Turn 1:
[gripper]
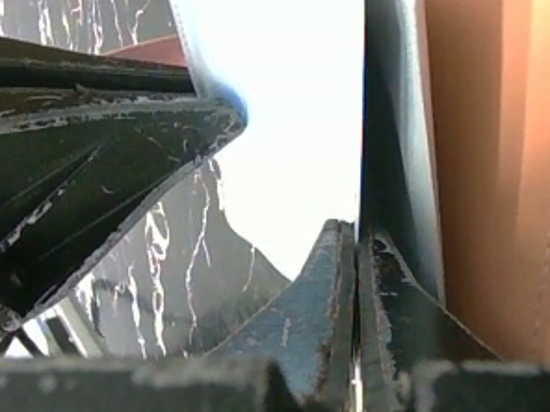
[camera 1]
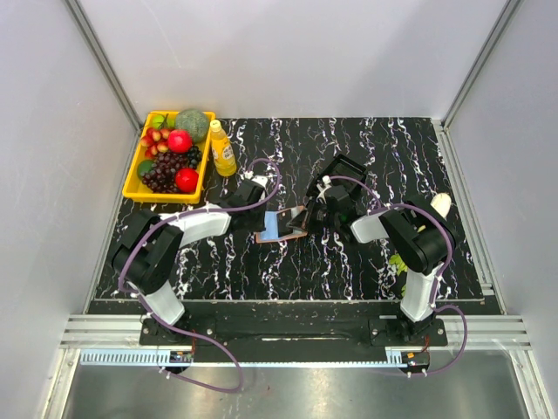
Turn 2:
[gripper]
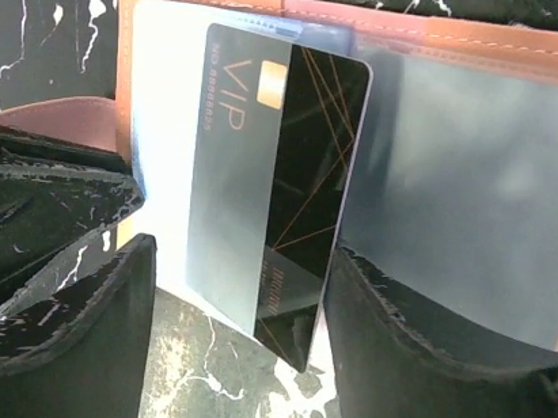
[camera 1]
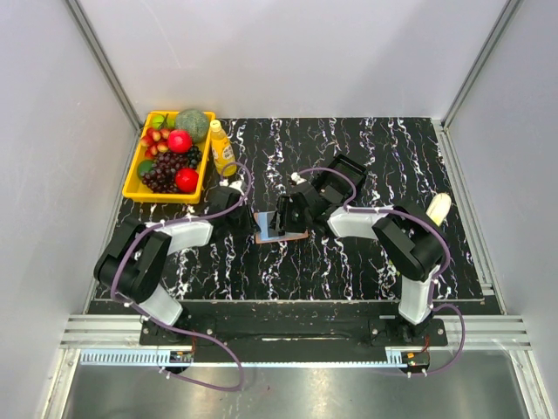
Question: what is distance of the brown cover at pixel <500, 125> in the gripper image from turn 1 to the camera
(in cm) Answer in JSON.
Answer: {"answer_cm": 12}

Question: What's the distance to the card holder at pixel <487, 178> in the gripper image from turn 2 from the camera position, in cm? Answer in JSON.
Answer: {"answer_cm": 13}

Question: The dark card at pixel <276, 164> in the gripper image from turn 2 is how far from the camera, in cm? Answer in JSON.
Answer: {"answer_cm": 14}

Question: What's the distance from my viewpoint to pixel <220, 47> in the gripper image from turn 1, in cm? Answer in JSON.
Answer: {"answer_cm": 19}

